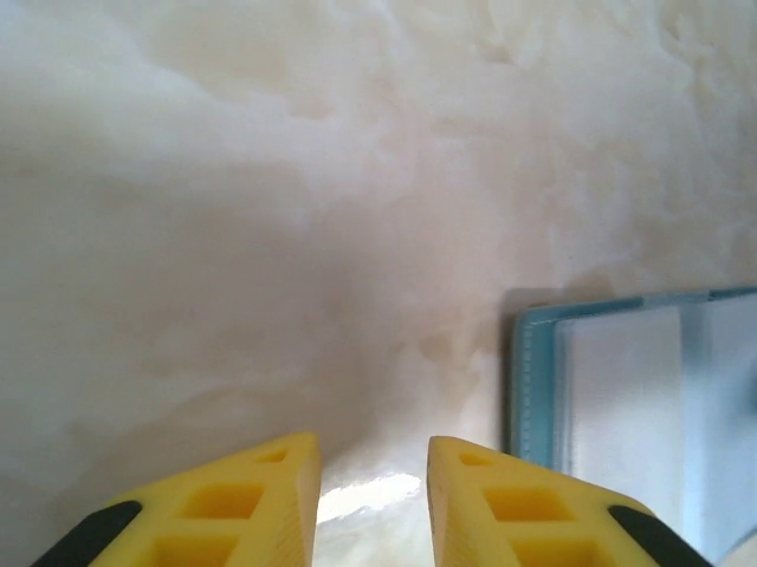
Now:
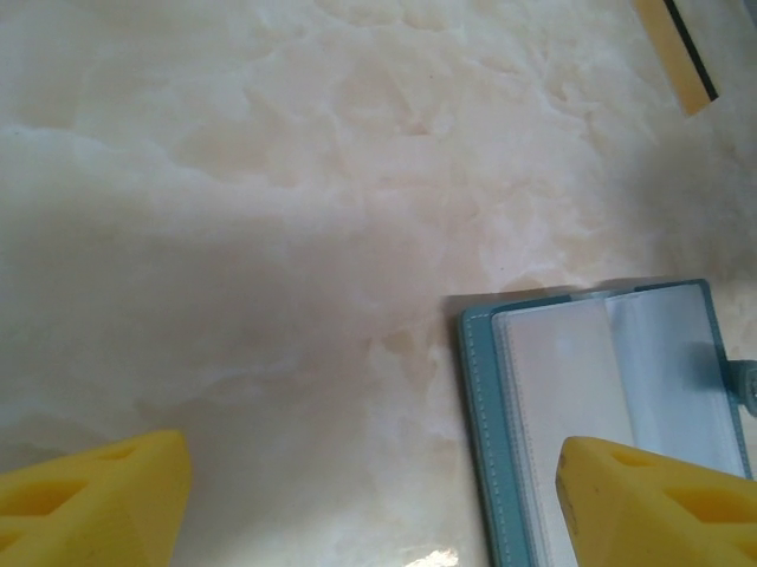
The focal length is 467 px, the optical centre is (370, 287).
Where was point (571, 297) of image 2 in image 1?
[643, 300]
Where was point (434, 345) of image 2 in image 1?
[480, 350]
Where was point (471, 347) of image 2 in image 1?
[526, 362]
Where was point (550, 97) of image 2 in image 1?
[661, 31]
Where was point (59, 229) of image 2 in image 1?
out of view
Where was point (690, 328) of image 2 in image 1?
out of view
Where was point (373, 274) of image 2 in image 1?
[416, 255]
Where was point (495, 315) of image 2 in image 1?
[558, 323]
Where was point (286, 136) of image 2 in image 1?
[321, 40]
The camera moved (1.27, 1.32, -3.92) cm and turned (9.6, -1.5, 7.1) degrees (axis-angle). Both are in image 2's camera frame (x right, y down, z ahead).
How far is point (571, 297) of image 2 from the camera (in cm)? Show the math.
In image 1: (643, 300)
Lens distortion: small
With the camera's turn undone = (643, 300) rotated by (-9.6, 1.5, -7.1) degrees = (668, 344)
Shift in x = 668 - 571 = 97 px
Pixels from centre = 668 - 370 = 298 px
Depth = (focal length · move right - pixels from centre · move ahead) / shift = (467 · 1.27 - 298 · (-3.92)) / 97 = (593.09 - (-1168.16)) / 97 = 1761.25 / 97 = 18.2 cm
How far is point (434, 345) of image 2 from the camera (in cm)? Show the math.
In image 1: (480, 350)
Lens distortion: small
With the camera's turn undone = (480, 350) rotated by (-9.6, 1.5, -7.1) degrees = (509, 417)
Shift in x = 509 - 434 = 75 px
Pixels from centre = 509 - 370 = 139 px
Depth = (focal length · move right - pixels from centre · move ahead) / shift = (467 · 1.27 - 139 · (-3.92)) / 75 = (593.09 - (-544.88)) / 75 = 1137.97 / 75 = 15.2 cm
